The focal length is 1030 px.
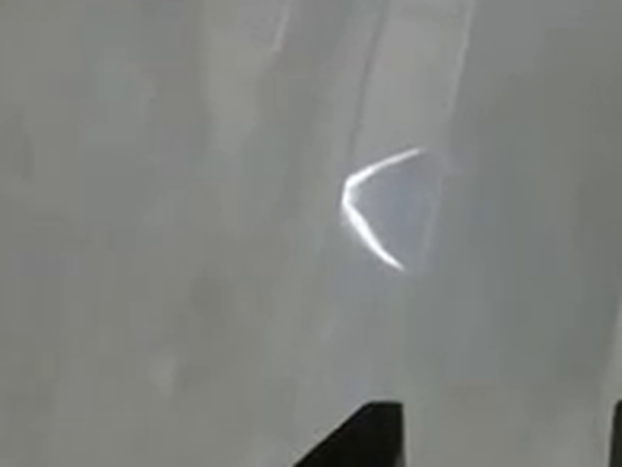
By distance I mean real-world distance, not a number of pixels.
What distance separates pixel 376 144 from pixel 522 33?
82 millimetres

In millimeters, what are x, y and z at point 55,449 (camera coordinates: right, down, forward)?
(-73, 63, 309)

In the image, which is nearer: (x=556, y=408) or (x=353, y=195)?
(x=556, y=408)

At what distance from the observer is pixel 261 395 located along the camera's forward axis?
31.6 cm

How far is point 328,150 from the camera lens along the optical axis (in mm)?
372

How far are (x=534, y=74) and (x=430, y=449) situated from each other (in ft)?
0.526

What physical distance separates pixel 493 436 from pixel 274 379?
6.9 centimetres

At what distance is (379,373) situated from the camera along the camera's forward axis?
32.0 cm

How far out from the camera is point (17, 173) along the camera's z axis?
36.7 centimetres

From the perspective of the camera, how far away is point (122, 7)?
414 mm

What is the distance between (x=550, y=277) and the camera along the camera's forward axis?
0.338 m

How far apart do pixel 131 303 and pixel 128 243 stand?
0.024 metres

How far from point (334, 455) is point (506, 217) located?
0.888 ft

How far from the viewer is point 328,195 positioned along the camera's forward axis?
36.0 centimetres

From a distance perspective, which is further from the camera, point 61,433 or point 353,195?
point 353,195

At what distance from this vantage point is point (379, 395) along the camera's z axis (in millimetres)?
315

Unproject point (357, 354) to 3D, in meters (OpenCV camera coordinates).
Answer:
(0.015, 0.038, 0.324)

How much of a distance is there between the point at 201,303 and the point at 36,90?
0.111 metres

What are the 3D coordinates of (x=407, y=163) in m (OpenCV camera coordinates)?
(0.035, -0.024, 0.368)

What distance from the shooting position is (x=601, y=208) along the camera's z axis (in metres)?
0.355
